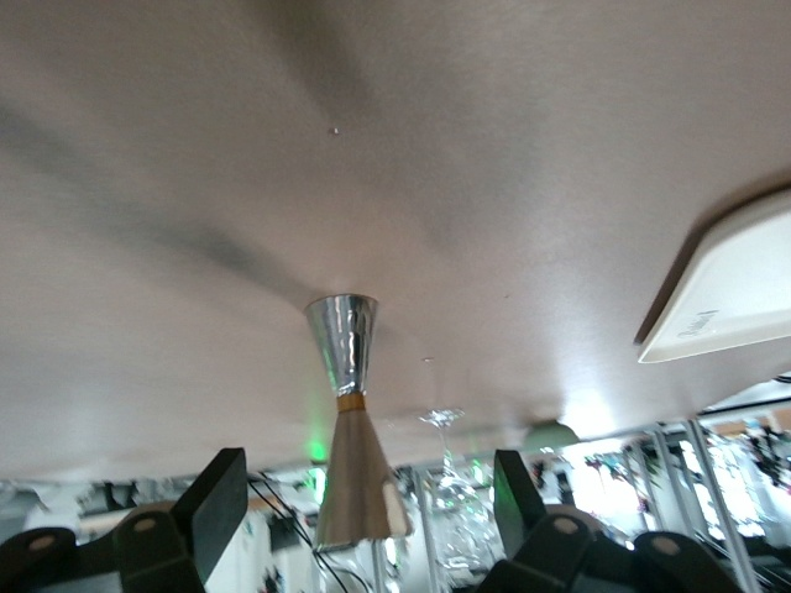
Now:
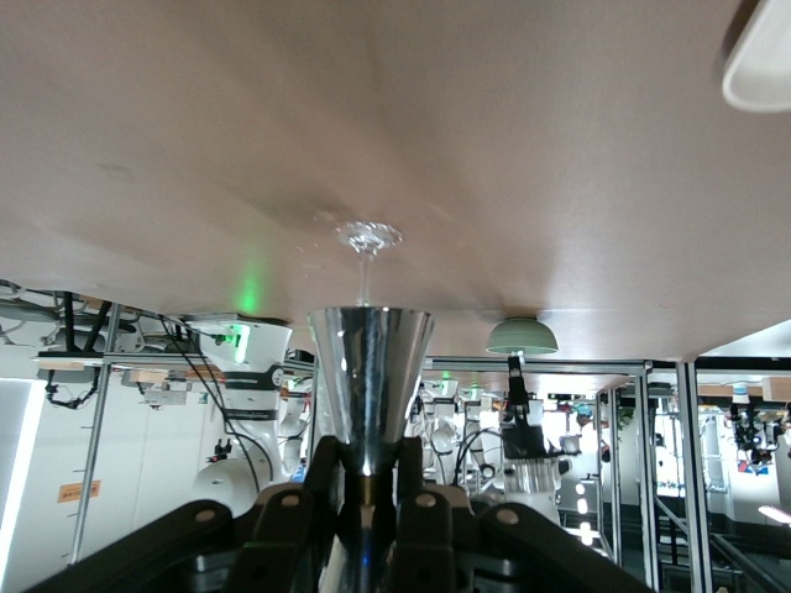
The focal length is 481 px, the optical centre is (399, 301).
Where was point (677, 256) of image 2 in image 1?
[649, 383]
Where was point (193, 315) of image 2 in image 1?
[272, 468]
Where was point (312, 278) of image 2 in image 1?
[388, 435]
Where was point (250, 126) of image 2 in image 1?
[389, 396]
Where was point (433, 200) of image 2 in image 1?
[486, 396]
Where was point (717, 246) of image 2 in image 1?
[672, 376]
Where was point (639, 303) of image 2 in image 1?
[633, 401]
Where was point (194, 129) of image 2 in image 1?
hidden
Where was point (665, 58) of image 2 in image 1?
[607, 349]
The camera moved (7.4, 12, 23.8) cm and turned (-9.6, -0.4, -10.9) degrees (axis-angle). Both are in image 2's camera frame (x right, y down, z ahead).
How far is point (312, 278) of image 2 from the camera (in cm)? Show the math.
In image 1: (388, 435)
Lens distortion: small
Without the rotation = (388, 435) rotated by (9.6, 0.4, 10.9) degrees = (375, 348)
Parallax in y = 348 - 278 = 70 px
Pixels from centre = 348 - 301 = 47 px
Depth = (focal length × move down - pixels from centre × move ahead) / parallax = (481 × 12 - 47 × 23.8) / 70 = (5772 - 1118.6) / 70 = 4653.4 / 70 = 66.5 cm
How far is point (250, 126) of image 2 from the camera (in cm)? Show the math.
In image 1: (389, 396)
Lens distortion: small
Without the rotation = (389, 396) rotated by (9.6, 0.4, 10.9) degrees = (383, 311)
Parallax in y = 311 - 126 = 185 px
Pixels from centre = 311 - 301 = 10 px
Depth = (focal length × move down - pixels from centre × move ahead) / parallax = (481 × 12 - 10 × 23.8) / 185 = (5772 - 238) / 185 = 5534 / 185 = 29.9 cm
